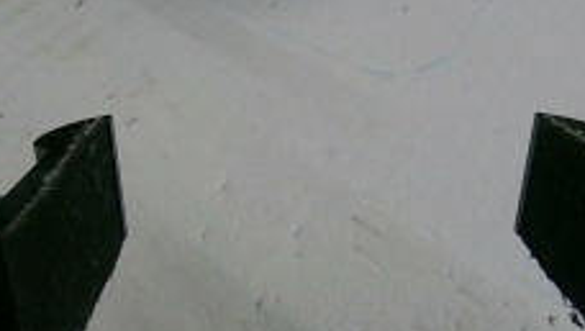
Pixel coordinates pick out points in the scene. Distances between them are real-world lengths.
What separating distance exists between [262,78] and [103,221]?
126mm

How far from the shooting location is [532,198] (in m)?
0.111

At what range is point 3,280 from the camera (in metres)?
0.069

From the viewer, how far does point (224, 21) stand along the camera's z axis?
0.766 feet

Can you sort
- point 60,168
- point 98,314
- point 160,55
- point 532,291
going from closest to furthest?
point 60,168 < point 98,314 < point 532,291 < point 160,55

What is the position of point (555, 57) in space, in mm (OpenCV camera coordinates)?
(113, -46, 244)

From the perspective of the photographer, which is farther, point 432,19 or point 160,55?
point 432,19

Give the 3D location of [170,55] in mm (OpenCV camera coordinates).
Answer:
(-48, -43, 217)

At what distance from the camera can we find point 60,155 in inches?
3.48

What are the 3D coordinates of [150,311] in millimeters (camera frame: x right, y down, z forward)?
(-39, 40, 152)

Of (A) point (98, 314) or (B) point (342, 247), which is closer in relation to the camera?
(A) point (98, 314)

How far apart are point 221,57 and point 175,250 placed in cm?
8.7

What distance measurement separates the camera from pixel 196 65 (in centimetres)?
21.5

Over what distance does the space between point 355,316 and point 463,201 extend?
5.9 centimetres

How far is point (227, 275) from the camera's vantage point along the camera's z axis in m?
0.161

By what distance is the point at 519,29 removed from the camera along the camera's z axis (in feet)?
0.833

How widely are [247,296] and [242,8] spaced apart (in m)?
0.133

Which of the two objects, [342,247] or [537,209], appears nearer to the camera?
[537,209]

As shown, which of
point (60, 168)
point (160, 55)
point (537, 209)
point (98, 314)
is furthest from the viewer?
point (160, 55)

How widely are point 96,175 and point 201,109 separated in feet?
0.349

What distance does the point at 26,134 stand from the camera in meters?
0.184

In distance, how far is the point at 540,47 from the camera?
0.247 metres

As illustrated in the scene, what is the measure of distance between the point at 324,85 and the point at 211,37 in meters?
0.051
